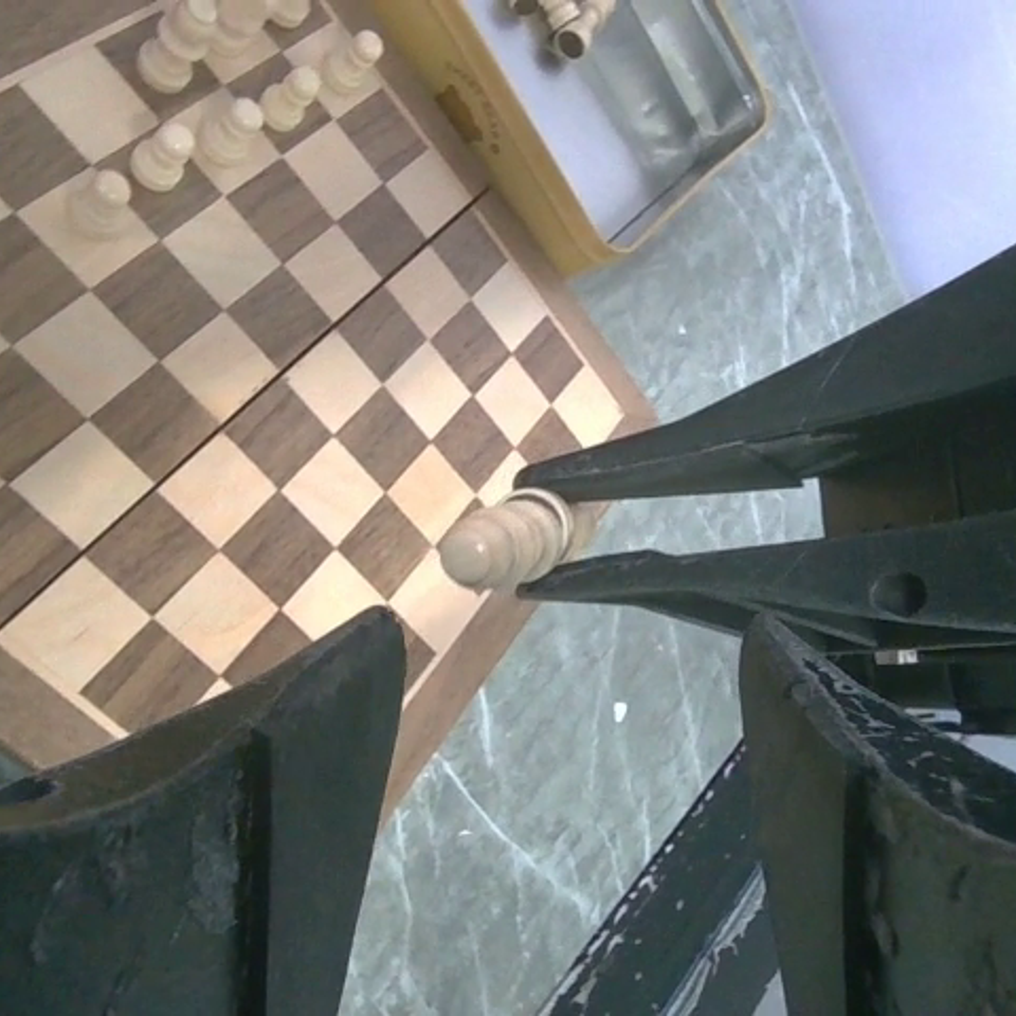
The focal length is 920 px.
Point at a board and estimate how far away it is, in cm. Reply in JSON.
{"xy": [212, 403], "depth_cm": 31.5}
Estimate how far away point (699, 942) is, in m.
0.47
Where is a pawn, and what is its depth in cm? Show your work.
Position in the image: (286, 100)
Endpoints: (270, 128), (306, 65)
Size in the image = sqrt((306 - 270)**2 + (128 - 65)**2) = 73 px
Real size ~ 2.8 cm
Depth = focal length * real size / size in the image = 920 * 2.8 / 73 = 35.3 cm
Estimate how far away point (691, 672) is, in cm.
50.0
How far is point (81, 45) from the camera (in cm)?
30.0
